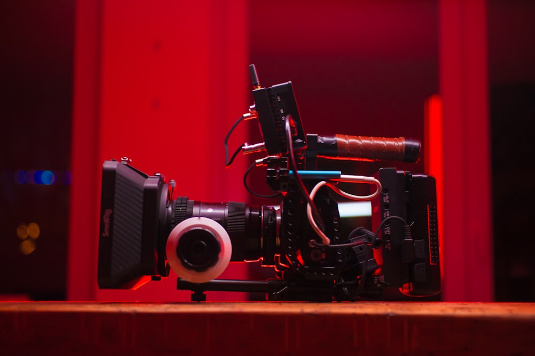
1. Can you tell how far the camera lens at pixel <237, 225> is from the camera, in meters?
Its depth is about 0.685 m.
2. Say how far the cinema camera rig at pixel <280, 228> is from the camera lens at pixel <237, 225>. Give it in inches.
That's roughly 2.0 in.
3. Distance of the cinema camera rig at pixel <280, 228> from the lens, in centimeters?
The depth is 68.4 cm.
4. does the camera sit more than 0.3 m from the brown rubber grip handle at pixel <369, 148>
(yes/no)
Yes.
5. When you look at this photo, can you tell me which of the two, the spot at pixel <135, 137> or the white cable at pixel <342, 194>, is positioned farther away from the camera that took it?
The farther one is the spot at pixel <135, 137>.
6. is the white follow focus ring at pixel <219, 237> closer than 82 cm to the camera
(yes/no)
Yes.
